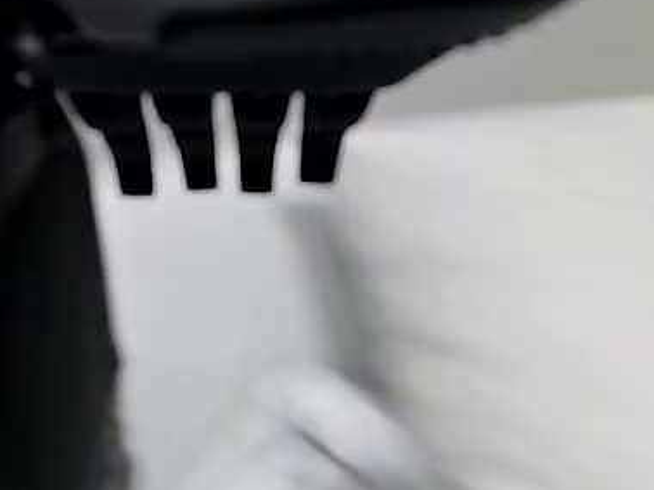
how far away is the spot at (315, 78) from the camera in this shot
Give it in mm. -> 69 millimeters
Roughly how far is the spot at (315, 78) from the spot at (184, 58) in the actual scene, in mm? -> 18 millimeters
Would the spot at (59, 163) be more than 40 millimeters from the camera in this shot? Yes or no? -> yes
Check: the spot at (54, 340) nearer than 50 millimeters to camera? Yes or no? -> no
